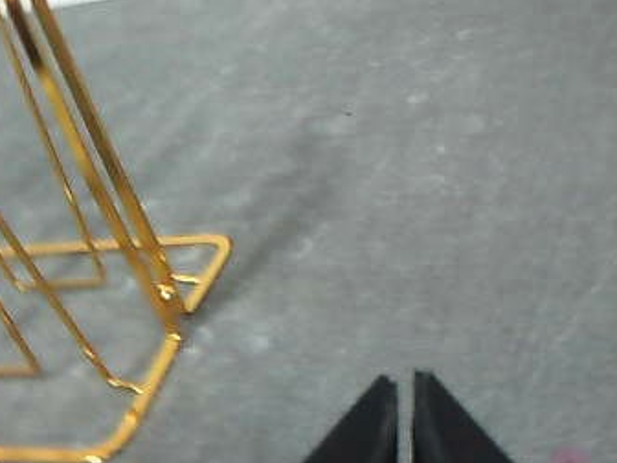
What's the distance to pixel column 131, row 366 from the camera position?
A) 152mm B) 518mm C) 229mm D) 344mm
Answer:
D)
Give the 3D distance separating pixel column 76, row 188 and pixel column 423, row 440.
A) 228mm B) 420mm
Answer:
B)
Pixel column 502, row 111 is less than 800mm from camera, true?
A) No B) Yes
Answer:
B)
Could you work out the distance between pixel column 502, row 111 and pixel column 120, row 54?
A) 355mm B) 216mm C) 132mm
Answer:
A)
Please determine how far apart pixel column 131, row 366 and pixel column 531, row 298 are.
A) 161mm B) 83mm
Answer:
A)
